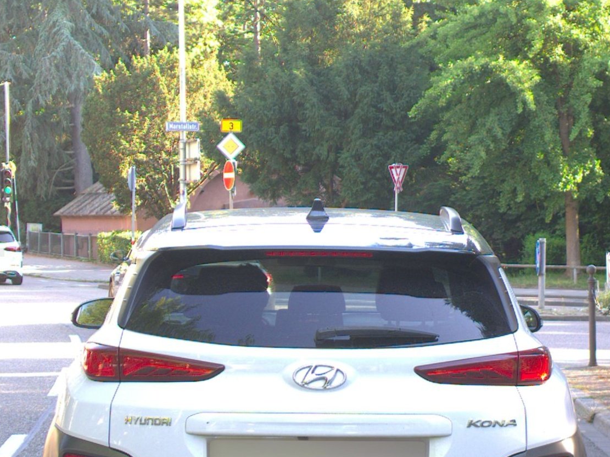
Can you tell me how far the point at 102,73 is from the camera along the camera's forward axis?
240 feet

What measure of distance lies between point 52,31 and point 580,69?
110 ft

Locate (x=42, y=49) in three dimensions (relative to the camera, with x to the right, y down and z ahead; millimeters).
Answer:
(-10779, -7299, 77433)

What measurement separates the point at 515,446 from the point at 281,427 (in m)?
0.70

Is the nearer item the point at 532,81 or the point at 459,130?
the point at 532,81

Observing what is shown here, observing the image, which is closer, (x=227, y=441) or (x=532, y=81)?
(x=227, y=441)

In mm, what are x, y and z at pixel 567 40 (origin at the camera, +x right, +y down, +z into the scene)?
(6873, -4895, 49150)

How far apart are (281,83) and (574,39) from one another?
8505mm

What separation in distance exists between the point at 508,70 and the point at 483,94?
1.21m

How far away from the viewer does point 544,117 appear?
49.2m

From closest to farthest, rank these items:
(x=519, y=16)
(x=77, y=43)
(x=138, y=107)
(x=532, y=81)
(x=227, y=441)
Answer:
(x=227, y=441)
(x=532, y=81)
(x=519, y=16)
(x=138, y=107)
(x=77, y=43)

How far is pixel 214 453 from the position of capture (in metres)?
5.46

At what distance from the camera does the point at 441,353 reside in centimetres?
558

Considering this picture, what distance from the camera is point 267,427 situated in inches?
215

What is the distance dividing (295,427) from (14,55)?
7273 cm

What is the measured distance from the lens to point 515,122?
48.5m

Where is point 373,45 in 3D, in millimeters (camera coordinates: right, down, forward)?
(1821, -4885, 50508)

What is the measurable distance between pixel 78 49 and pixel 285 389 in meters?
68.9

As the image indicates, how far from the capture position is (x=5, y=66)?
76.8 m

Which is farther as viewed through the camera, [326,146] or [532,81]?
[326,146]

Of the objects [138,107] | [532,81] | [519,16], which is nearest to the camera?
[532,81]

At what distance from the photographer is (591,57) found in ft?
164

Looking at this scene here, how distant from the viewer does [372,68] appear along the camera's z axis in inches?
1995
